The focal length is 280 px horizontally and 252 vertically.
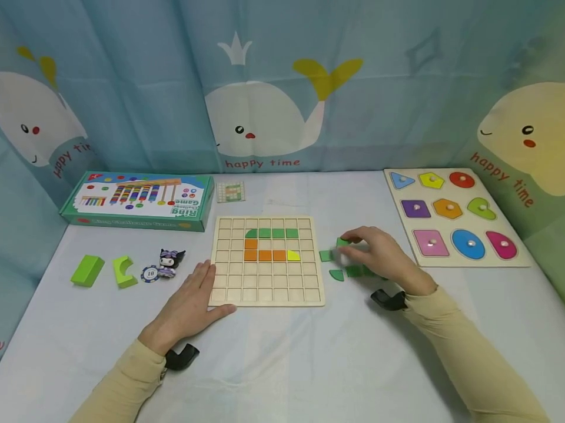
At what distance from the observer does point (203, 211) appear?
61.0 cm

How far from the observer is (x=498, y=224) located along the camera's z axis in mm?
668

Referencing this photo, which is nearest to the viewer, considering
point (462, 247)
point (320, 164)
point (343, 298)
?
point (343, 298)

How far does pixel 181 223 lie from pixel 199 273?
0.437 ft

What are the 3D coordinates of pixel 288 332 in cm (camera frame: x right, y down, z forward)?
(0.9, 23.6, 49.3)

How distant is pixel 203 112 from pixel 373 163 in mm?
441

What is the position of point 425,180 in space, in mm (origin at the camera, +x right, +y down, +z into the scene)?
(356, -87, 737)

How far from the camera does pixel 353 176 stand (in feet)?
2.46

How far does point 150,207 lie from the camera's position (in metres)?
0.59

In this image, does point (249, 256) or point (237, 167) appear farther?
point (237, 167)

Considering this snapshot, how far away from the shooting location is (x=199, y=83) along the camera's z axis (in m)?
0.48

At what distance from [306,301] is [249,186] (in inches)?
13.32

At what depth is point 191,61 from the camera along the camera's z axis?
448mm

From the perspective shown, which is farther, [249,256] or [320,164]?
[320,164]

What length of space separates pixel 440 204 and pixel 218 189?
0.53 meters

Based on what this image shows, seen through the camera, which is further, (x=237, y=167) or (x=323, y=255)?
(x=237, y=167)

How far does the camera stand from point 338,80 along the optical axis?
20.25 inches

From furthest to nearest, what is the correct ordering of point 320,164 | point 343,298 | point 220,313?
point 320,164 → point 343,298 → point 220,313

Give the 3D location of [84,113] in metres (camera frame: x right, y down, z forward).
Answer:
(-0.423, -0.234, 0.562)

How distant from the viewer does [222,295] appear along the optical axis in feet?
1.73

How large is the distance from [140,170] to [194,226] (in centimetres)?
25.4

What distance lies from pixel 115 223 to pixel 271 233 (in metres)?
0.35

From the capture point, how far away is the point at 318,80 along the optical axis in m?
0.51
